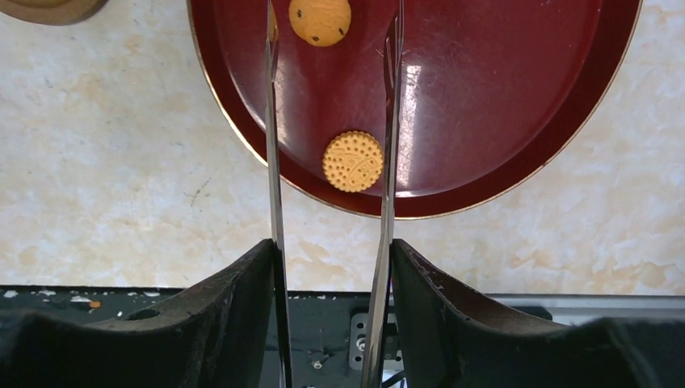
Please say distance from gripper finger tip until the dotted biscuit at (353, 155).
5.3 inches
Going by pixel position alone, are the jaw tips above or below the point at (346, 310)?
above
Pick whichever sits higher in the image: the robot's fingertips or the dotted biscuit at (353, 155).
the dotted biscuit at (353, 155)
